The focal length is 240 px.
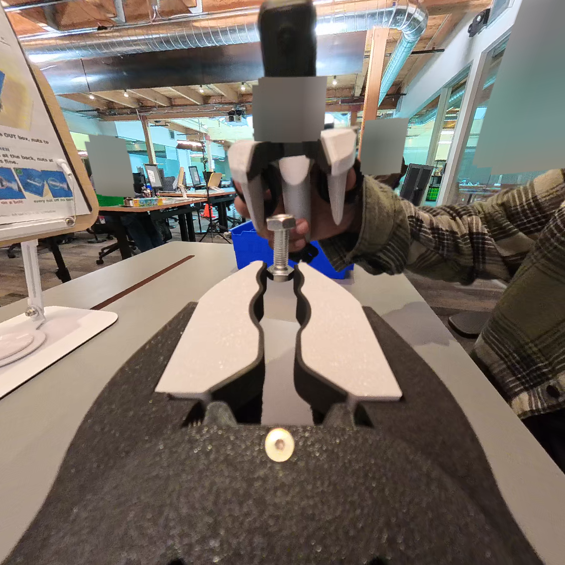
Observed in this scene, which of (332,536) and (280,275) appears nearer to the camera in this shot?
(332,536)

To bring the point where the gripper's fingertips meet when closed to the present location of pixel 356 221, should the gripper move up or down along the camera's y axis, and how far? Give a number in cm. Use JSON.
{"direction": "up", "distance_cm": 5.8}

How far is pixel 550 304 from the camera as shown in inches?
9.39

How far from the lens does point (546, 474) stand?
185 millimetres

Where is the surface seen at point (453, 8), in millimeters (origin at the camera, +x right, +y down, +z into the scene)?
(1990, -3193, 2762)

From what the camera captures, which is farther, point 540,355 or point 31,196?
point 31,196

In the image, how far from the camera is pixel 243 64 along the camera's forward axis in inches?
142.11

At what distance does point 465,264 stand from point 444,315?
5.969 feet

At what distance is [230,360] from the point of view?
0.07 m

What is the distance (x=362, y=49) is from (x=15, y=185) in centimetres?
455.2

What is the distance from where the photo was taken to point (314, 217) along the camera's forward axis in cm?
23.4

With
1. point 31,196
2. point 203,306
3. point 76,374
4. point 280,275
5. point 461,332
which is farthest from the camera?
point 461,332

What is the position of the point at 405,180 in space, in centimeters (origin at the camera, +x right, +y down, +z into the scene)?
(88.9, -73.2, 170.7)

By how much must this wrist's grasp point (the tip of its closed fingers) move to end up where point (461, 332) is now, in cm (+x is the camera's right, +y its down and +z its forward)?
(35.2, 10.8, 32.0)

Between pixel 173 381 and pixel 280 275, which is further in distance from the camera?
pixel 280 275

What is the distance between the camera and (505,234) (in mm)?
309

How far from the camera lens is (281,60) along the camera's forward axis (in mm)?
191

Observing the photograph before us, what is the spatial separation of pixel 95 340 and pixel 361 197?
398 mm

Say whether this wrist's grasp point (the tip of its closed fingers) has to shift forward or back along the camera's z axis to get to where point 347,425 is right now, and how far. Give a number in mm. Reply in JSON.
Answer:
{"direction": "back", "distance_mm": 87}

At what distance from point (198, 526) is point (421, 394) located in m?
0.06

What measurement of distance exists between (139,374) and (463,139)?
14.938 feet

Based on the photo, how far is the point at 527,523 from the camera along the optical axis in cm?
15.9

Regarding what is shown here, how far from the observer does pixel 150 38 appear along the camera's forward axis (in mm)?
3199

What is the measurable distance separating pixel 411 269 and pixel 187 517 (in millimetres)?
358

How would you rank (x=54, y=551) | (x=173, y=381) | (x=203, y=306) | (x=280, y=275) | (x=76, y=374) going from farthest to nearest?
(x=76, y=374) → (x=280, y=275) → (x=203, y=306) → (x=173, y=381) → (x=54, y=551)

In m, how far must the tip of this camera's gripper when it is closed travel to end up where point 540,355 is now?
0.30

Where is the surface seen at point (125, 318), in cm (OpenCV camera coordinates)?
(-25.9, 6.0, 39.1)
